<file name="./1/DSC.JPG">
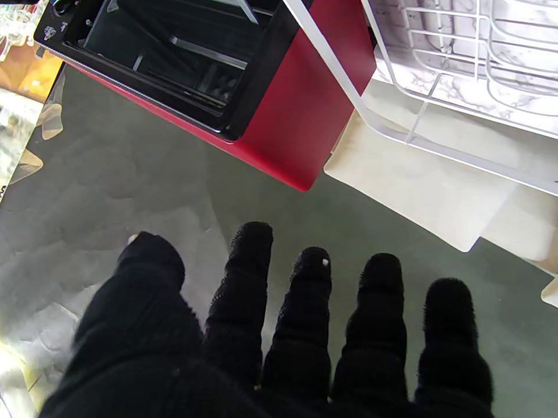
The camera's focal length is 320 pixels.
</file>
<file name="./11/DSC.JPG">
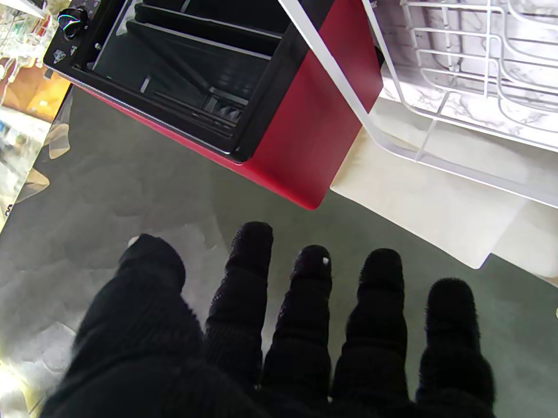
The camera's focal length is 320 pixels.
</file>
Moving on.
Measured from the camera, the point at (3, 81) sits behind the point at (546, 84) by 143.2 cm.
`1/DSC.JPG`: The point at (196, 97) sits 26.8 cm from the camera.
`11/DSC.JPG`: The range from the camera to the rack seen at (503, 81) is 30.3 cm.
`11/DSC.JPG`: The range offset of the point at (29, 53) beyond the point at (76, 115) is 73.5 cm.
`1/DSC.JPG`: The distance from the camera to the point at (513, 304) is 49.9 cm.
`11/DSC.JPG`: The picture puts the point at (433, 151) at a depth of 55.9 cm.
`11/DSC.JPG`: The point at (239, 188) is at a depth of 70.6 cm.
